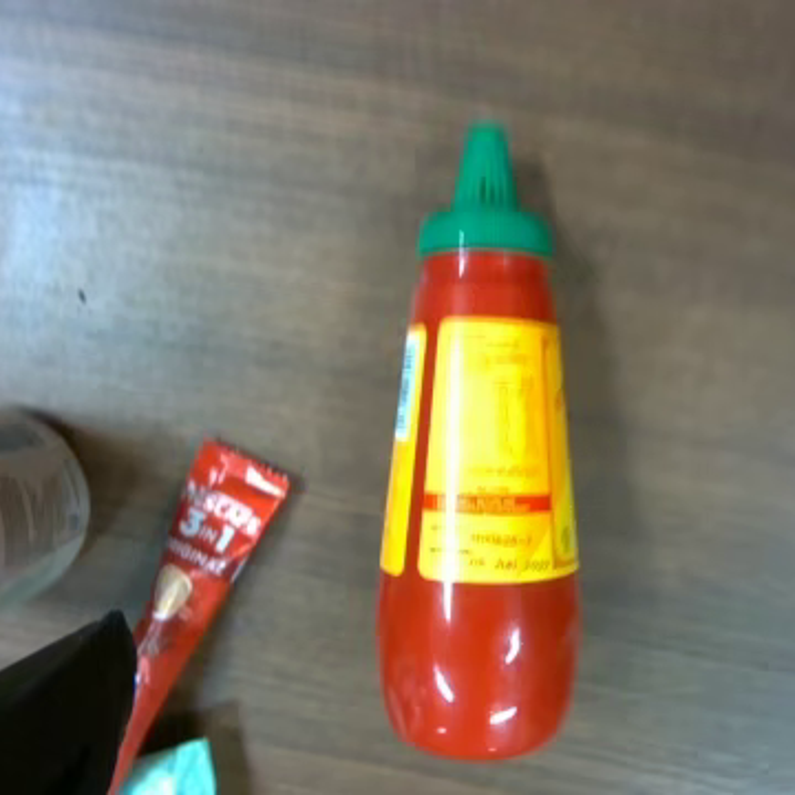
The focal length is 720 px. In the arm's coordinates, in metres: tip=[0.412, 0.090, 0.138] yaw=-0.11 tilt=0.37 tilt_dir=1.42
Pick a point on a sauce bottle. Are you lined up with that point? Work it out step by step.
Sauce bottle: at (484, 520)
Going straight down, the gripper lands at: (475, 500)
Offset right in the picture: about 0.003 m
Offset up in the picture: about -0.006 m
Picture right, in the arm's axes = (cos(yaw), sin(yaw)) = (cos(-0.11), sin(-0.11)) = (0.994, -0.110)
Picture up, in the arm's axes = (-sin(yaw), cos(yaw)) = (0.110, 0.994)
Move = offset right * picture right + offset up * picture up = 0.003 * (0.994, -0.110) + (-0.006) * (0.110, 0.994) = (0.002, -0.006) m
New position = tip + move = (0.412, 0.090) + (0.002, -0.006) = (0.414, 0.084) m
Length of the move = sqrt(0.002^2 + (-0.006)^2) = 0.006 m
Lined up (within 0.02 m)? 0.006 < 0.02, so yes
